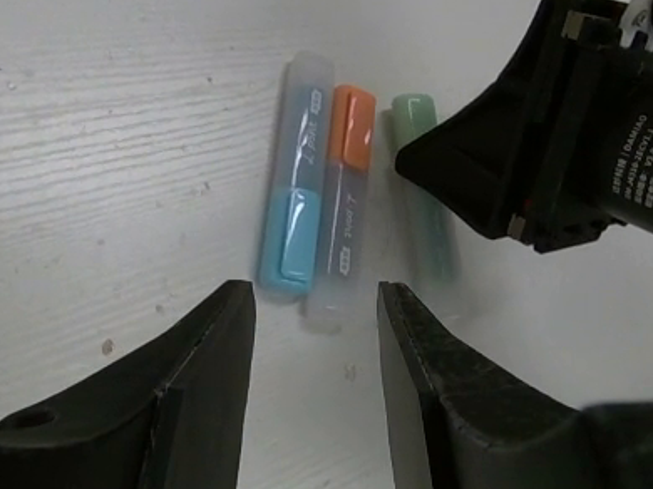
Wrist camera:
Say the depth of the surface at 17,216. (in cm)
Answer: 24.3 cm
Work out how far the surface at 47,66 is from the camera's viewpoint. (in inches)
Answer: 10.3 in
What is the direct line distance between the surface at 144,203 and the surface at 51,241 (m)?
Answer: 0.040 m
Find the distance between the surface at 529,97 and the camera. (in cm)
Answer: 24.8 cm
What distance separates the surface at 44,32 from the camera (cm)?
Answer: 26.3 cm
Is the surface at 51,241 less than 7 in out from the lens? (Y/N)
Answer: N
